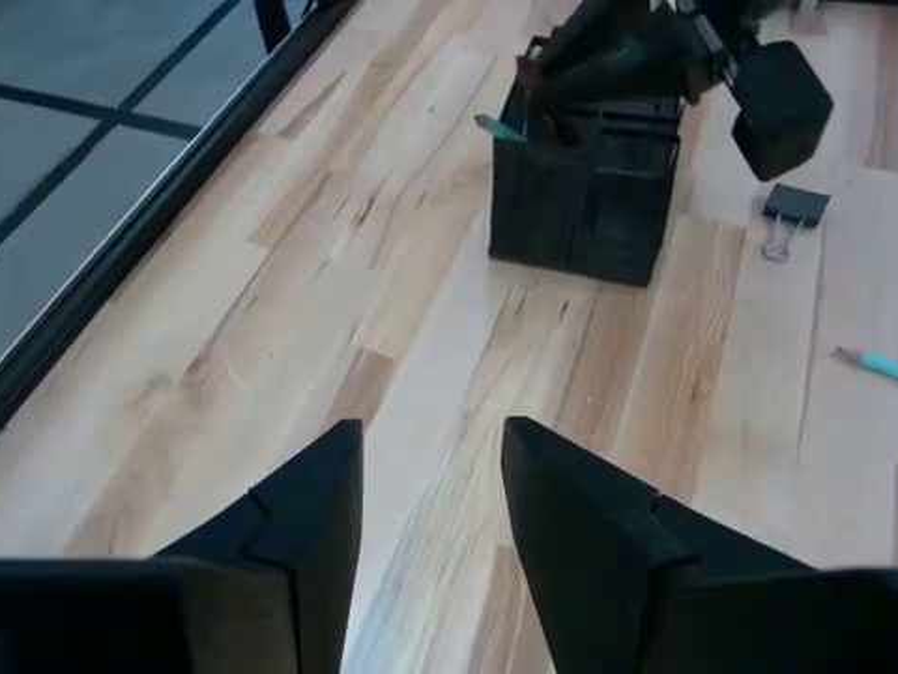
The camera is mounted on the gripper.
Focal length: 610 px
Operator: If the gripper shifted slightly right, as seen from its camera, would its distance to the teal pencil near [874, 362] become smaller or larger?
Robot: smaller
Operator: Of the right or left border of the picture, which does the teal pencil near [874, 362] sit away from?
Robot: left
